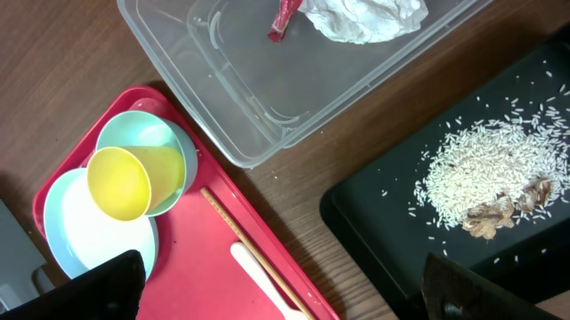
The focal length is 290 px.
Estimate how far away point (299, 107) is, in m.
0.31
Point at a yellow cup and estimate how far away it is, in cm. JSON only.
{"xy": [135, 173], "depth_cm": 30.1}
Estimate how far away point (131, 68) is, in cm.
36.1
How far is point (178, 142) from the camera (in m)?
0.32
